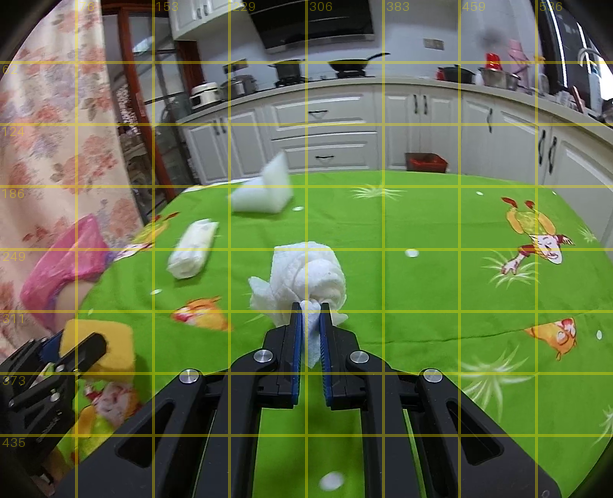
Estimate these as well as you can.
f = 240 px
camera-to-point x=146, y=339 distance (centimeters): 18
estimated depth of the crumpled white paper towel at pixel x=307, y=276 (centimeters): 12
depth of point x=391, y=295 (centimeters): 18
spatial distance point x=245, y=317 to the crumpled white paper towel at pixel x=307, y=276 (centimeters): 10
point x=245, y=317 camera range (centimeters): 19
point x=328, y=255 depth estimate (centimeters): 13
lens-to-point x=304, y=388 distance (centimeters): 13
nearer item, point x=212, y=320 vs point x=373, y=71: point x=212, y=320
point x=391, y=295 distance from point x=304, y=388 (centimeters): 10
